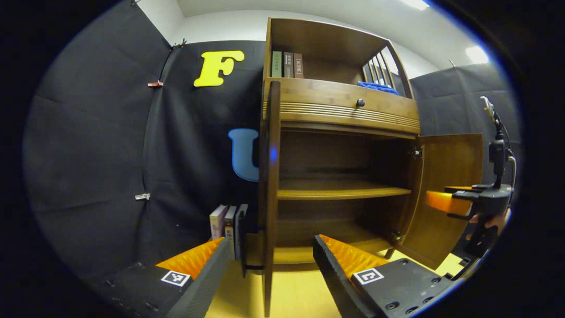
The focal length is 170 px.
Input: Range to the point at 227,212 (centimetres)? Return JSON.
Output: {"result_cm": 61.3}
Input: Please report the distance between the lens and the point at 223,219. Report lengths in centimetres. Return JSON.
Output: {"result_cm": 60.7}
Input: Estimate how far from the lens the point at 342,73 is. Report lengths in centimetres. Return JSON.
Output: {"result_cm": 83.7}
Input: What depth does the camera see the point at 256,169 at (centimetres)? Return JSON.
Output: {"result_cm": 86.6}
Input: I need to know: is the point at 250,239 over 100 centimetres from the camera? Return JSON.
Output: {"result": false}
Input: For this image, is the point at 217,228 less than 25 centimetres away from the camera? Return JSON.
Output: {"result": false}
